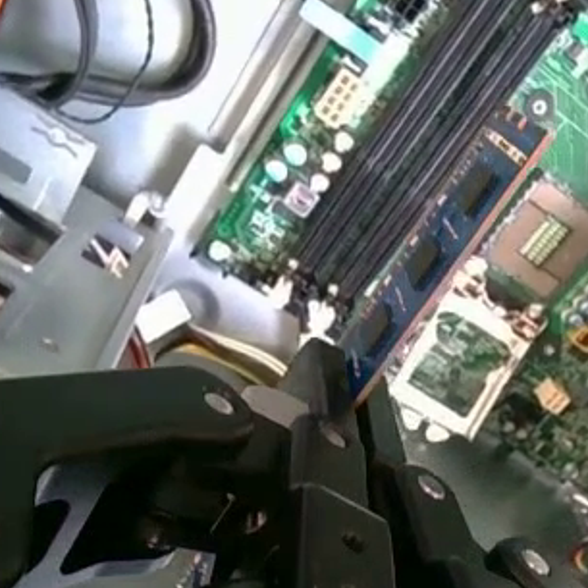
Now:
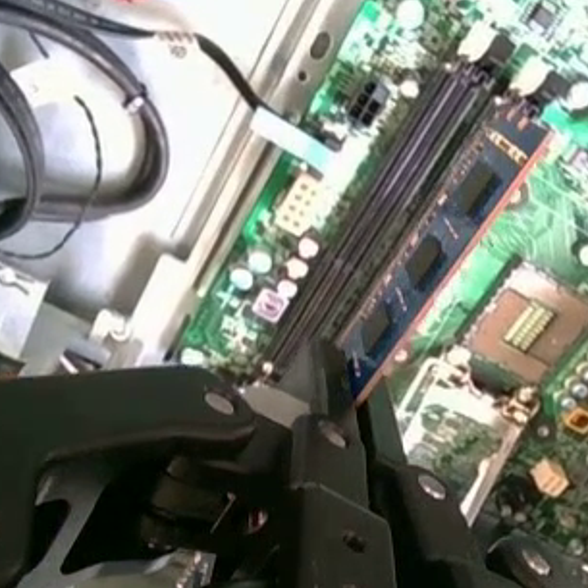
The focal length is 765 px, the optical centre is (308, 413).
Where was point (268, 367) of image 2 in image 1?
[294, 263]
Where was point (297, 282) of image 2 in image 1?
[330, 176]
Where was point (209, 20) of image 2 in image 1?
out of view
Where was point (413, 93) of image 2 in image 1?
out of view
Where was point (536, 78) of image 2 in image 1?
out of view
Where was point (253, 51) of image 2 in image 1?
out of view
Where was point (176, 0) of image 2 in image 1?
out of view
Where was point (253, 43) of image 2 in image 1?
out of view
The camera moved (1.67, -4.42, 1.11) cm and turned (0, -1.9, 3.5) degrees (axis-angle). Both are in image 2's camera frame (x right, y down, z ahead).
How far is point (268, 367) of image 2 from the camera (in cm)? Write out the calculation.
Match in image 1: (294, 263)
Lens distortion: small
Corrected for the turn = (294, 263) rotated by (0, 1.9, -3.5) degrees = (310, 263)
Parallax in y = 263 − 367 = -104 px
Pixels from centre = 263 − 413 = -150 px
Depth = (focal length × move down − pixels from centre × move ahead) / parallax = (765 × (-4.42) − (-150) × 1.11) / (-104) = (-3381.3 − (-166.5)) / (-104) = -3214.8 / (-104) = 30.9 cm
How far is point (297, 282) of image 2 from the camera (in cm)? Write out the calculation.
Match in image 1: (330, 176)
Lens distortion: small
Corrected for the turn = (330, 176) rotated by (0, 1.9, -3.5) degrees = (341, 174)
Parallax in y = 174 − 282 = -108 px
Pixels from centre = 174 − 413 = -239 px
Depth = (focal length × move down − pixels from centre × move ahead) / parallax = (765 × (-4.42) − (-239) × 1.11) / (-108) = (-3381.3 − (-265.29)) / (-108) = -3116.01 / (-108) = 28.9 cm
